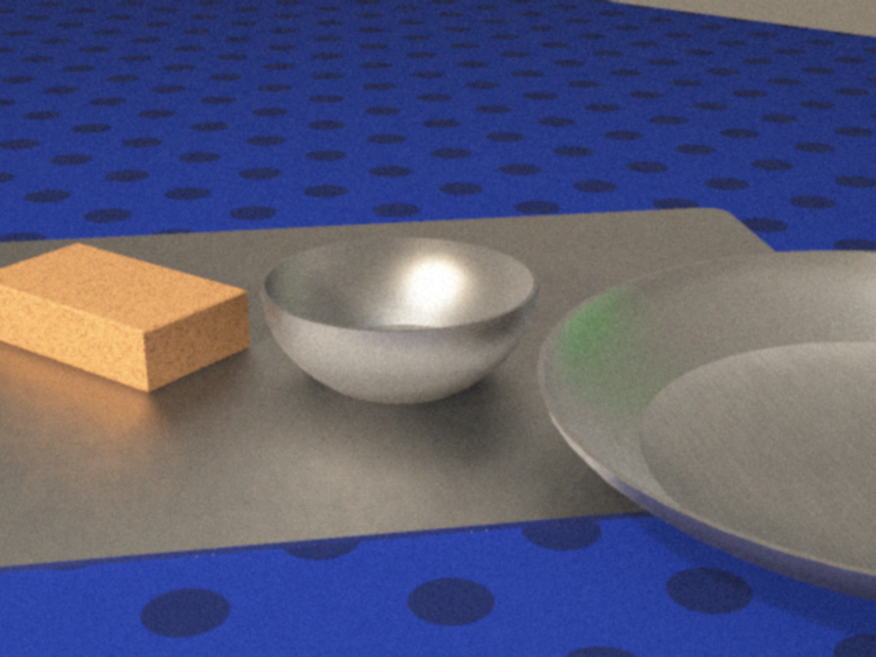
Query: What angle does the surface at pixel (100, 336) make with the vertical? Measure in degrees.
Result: 0
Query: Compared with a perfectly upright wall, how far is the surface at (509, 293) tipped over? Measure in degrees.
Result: 20
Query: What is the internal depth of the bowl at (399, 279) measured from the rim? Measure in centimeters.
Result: 2.9
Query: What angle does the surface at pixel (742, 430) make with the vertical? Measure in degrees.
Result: 90
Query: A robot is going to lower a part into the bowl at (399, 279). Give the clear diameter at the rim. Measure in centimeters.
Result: 9.0
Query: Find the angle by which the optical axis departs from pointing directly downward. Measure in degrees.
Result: 68
